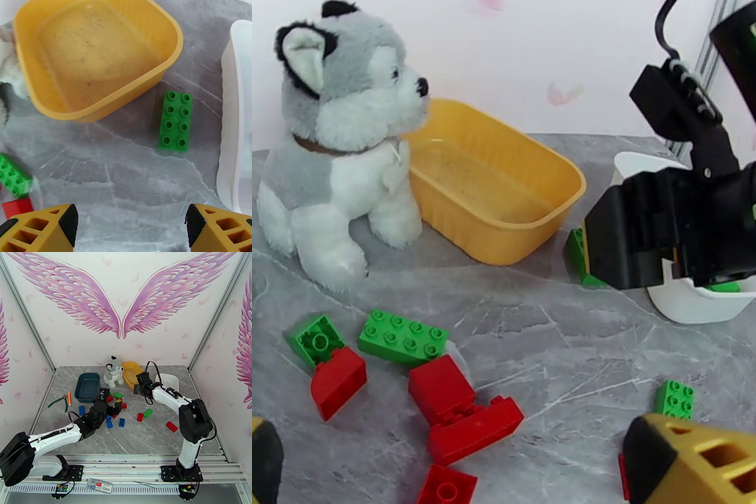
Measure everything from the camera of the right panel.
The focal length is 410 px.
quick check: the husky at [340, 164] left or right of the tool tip Left.
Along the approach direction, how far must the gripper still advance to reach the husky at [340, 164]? About 9.3 in.
